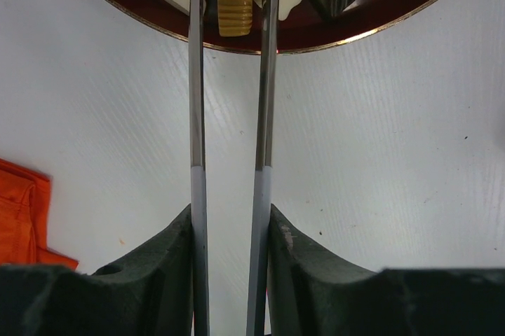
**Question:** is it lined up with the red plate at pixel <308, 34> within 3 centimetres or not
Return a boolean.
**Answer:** false

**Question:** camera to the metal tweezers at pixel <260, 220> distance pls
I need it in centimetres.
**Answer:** 11.2 centimetres

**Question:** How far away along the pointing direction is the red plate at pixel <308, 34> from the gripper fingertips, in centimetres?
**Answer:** 9.3 centimetres

